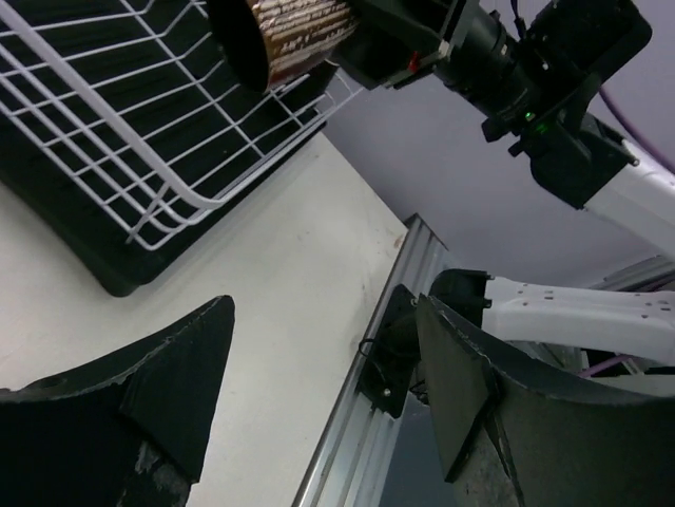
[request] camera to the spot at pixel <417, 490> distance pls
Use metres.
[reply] 0.480 metres
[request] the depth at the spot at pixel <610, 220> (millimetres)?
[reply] 350 millimetres
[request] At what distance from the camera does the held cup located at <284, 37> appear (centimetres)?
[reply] 23.3 centimetres
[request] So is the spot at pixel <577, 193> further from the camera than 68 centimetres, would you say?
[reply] No
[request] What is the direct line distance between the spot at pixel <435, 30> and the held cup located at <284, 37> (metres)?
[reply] 0.100 metres
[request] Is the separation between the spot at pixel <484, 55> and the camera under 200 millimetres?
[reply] No
